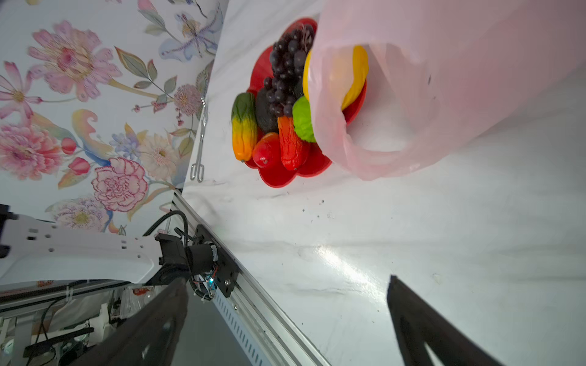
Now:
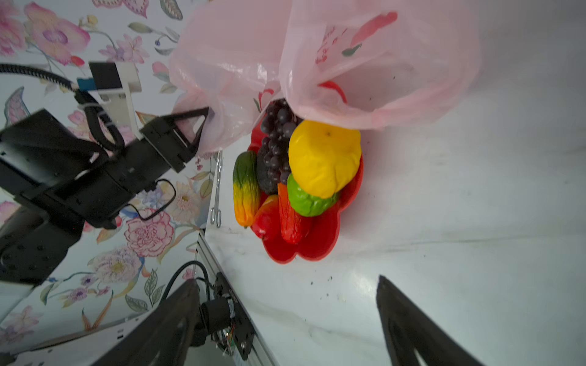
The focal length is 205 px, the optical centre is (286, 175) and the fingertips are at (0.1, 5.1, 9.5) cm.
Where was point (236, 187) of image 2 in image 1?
[236, 121]
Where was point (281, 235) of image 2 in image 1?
[281, 161]
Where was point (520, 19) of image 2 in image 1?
out of view
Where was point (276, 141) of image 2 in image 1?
[279, 78]
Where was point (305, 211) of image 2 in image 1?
[308, 134]
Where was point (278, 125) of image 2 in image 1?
[286, 58]
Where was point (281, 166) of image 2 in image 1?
[285, 100]
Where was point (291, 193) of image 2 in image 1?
[297, 117]
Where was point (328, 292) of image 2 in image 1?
[319, 214]
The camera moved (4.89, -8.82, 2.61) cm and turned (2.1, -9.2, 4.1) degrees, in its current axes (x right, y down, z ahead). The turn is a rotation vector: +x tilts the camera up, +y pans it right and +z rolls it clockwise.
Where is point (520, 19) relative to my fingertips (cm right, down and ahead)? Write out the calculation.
In image 1: out of view, so can't triangulate
Estimated depth ≈ 16.0 cm
Right of the camera ≈ 18.4 cm
Down from the camera ≈ -11.4 cm
Offset = (right, down, depth) − fingertips = (18.4, -11.4, 16.0) − (0.1, 5.1, 9.5) = (18.3, -16.5, 6.5) cm
If I closed now, would that point be between the fingertips? no
